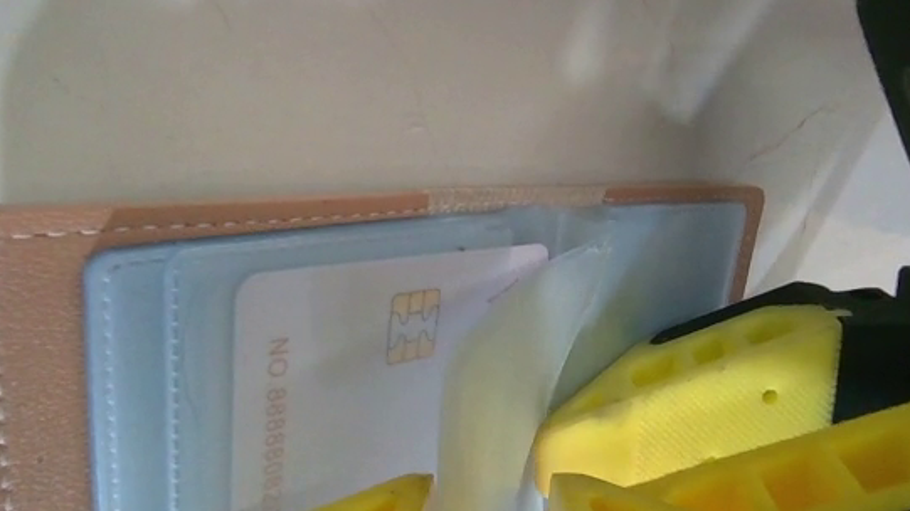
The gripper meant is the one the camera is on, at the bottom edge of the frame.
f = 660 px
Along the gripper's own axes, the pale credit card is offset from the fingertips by 2 cm left, 2 cm up and 2 cm forward.
